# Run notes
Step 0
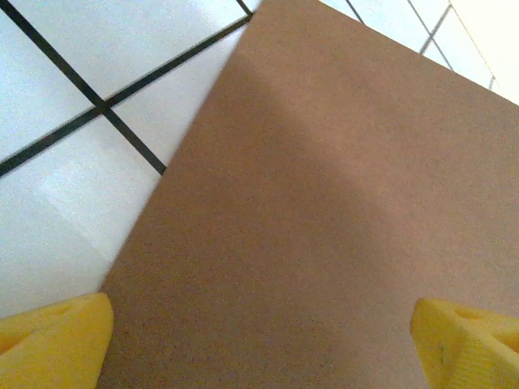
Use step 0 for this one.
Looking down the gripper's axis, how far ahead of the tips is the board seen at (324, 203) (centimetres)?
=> 7.3 cm.
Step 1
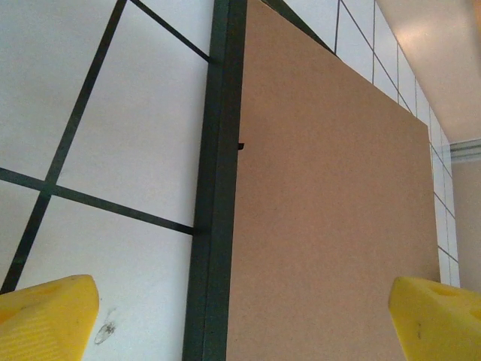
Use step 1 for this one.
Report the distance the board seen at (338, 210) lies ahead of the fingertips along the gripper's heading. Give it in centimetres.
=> 12.9 cm.
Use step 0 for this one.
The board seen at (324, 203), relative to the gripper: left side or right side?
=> Right.
